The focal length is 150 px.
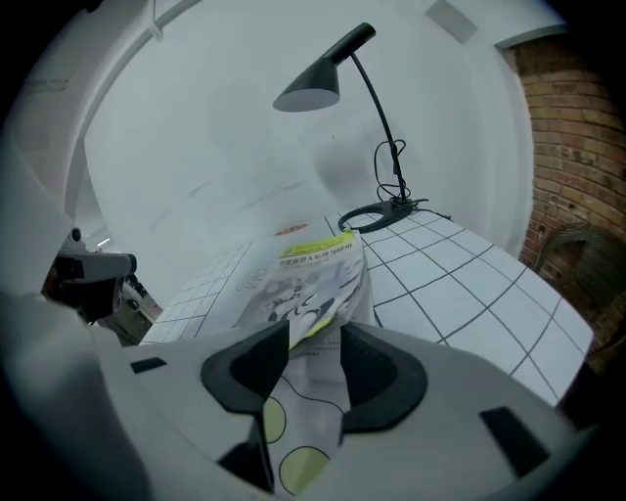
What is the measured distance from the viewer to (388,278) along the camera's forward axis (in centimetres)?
19.6

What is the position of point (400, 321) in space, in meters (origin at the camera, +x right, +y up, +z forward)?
(0.093, -0.079, 0.139)

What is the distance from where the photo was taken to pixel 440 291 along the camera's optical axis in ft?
0.479

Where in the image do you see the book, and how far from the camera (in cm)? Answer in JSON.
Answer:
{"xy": [303, 278], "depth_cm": 21.3}

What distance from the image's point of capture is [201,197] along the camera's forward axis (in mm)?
504

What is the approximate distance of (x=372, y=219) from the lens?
0.380 meters

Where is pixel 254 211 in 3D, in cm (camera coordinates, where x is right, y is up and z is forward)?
(-23.4, 14.6, 53.9)

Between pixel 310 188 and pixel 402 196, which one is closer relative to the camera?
pixel 402 196

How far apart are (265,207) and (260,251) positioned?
190 millimetres

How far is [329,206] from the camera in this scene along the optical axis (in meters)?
0.533

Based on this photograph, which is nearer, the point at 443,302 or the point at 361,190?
the point at 443,302

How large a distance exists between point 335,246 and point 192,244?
70.9cm

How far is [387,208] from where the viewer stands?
14.46 inches

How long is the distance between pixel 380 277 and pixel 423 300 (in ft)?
0.225

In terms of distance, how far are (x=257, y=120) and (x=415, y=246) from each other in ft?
1.961

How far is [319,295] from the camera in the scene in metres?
0.164

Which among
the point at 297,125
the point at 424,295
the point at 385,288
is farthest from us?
the point at 297,125

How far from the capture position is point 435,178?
0.475 meters
